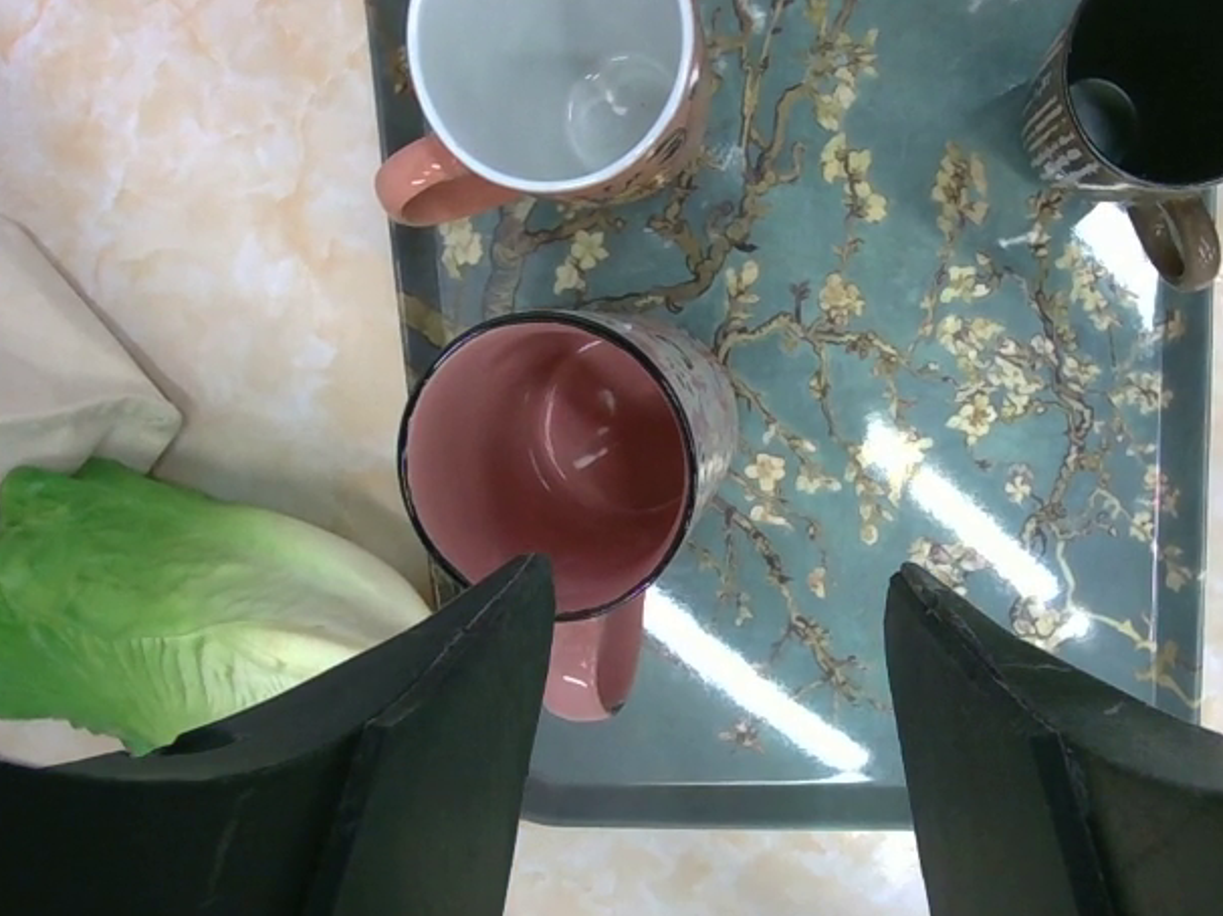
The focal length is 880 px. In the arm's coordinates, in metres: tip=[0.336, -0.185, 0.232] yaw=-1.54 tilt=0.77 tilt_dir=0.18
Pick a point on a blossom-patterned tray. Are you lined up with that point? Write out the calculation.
Blossom-patterned tray: pixel (955, 339)
Where the gripper would land if lowered vertically: (785, 462)
Offset right in the picture ≈ 0.065 m
Offset up in the picture ≈ 0.048 m
Picture right, in the arm's axes = (cos(yaw), sin(yaw)) = (cos(-1.54), sin(-1.54)) = (0.031, -1.000)
Picture up, in the arm's axes = (-sin(yaw), cos(yaw)) = (1.000, 0.031)
Move = offset right × picture right + offset up × picture up = 0.065 × (0.031, -1.000) + 0.048 × (1.000, 0.031) = (0.050, -0.064) m
New position = tip + move = (0.336, -0.185) + (0.050, -0.064) = (0.386, -0.249) m
Distance to move = √(0.050² + (-0.064)²) = 0.081 m
Lined up (within 0.02 m)? 0.081 ≥ 0.02, so no
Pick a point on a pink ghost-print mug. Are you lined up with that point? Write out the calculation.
Pink ghost-print mug: pixel (568, 432)
Where the gripper would land if lowered vertically: (785, 462)
Offset right in the picture ≈ -0.089 m
Offset up in the picture ≈ 0.011 m
Picture right, in the arm's axes = (cos(yaw), sin(yaw)) = (cos(-1.54), sin(-1.54)) = (0.031, -1.000)
Picture up, in the arm's axes = (-sin(yaw), cos(yaw)) = (1.000, 0.031)
Move = offset right × picture right + offset up × picture up = -0.089 × (0.031, -1.000) + 0.011 × (1.000, 0.031) = (0.008, 0.089) m
New position = tip + move = (0.336, -0.185) + (0.008, 0.089) = (0.344, -0.096) m
Distance to move = √(0.008² + 0.089²) = 0.089 m
Lined up (within 0.02 m)? 0.089 ≥ 0.02, so no
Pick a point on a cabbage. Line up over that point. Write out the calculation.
Cabbage: pixel (164, 604)
Where the gripper would land if lowered vertically: (785, 462)
Offset right in the picture ≈ -0.215 m
Offset up in the picture ≈ -0.045 m
Picture right, in the arm's axes = (cos(yaw), sin(yaw)) = (cos(-1.54), sin(-1.54)) = (0.031, -1.000)
Picture up, in the arm's axes = (-sin(yaw), cos(yaw)) = (1.000, 0.031)
Move = offset right × picture right + offset up × picture up = -0.215 × (0.031, -1.000) + (-0.045) × (1.000, 0.031) = (-0.052, 0.214) m
New position = tip + move = (0.336, -0.185) + (-0.052, 0.214) = (0.284, 0.029) m
Distance to move = √((-0.052)² + 0.214²) = 0.220 m
Lined up before the move (within 0.02 m)? 0.220 ≥ 0.02, so no
